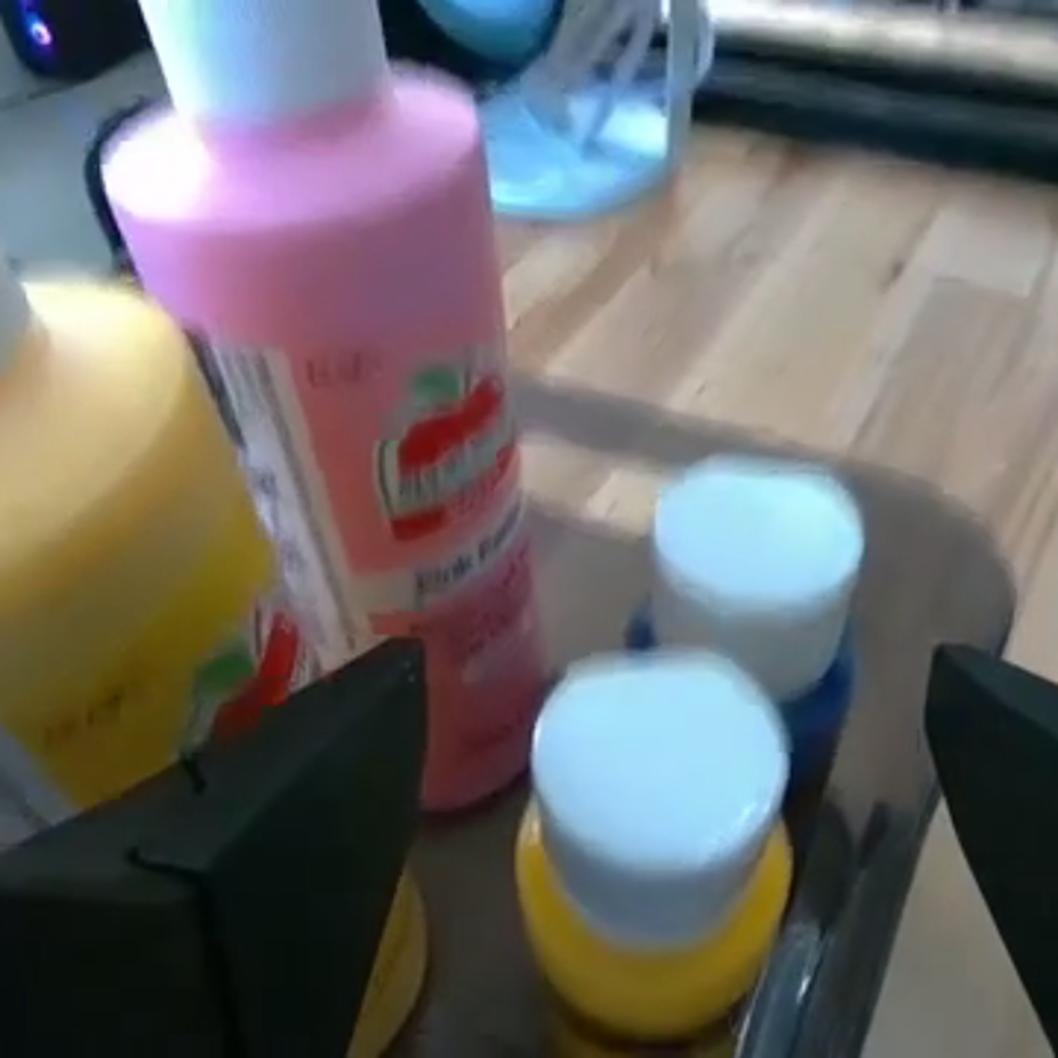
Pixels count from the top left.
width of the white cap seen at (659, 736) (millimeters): 25
